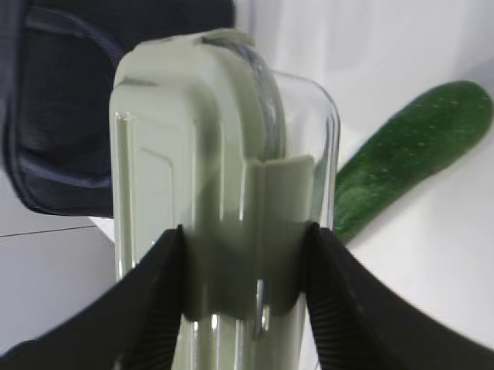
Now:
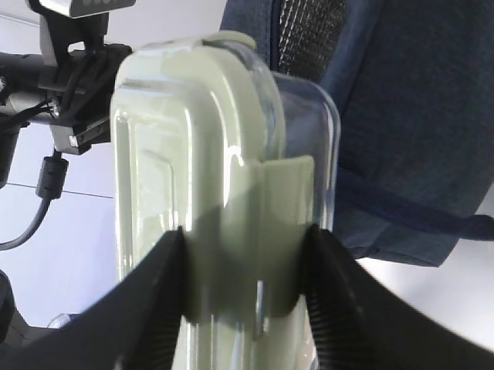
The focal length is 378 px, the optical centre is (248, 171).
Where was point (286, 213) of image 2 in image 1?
moved
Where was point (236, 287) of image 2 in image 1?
moved
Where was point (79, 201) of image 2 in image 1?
out of view
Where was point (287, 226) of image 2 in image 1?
moved
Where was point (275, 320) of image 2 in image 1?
moved
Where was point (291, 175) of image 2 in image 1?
moved
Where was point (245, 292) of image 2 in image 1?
moved
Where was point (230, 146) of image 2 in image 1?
moved
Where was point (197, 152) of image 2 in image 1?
moved
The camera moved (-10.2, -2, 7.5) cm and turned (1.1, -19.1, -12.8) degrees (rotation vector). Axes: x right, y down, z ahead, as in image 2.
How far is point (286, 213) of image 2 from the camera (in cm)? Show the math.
In image 1: it moved, so can't triangulate
Depth by eye ≈ 9.9 cm
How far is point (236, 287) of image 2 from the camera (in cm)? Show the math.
In image 1: it moved, so can't triangulate
Depth by eye ≈ 10.2 cm
